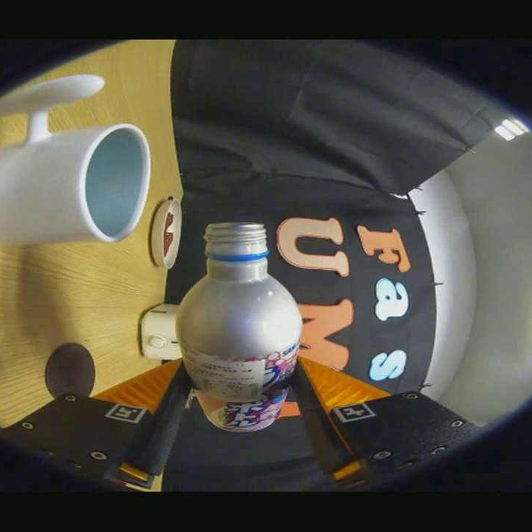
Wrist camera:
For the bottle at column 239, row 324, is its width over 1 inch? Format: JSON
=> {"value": true}
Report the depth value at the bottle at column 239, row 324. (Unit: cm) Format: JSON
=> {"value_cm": 10.0}
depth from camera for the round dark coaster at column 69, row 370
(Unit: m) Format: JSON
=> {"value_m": 0.203}
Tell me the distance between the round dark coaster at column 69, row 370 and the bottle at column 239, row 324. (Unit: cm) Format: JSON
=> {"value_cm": 23.6}
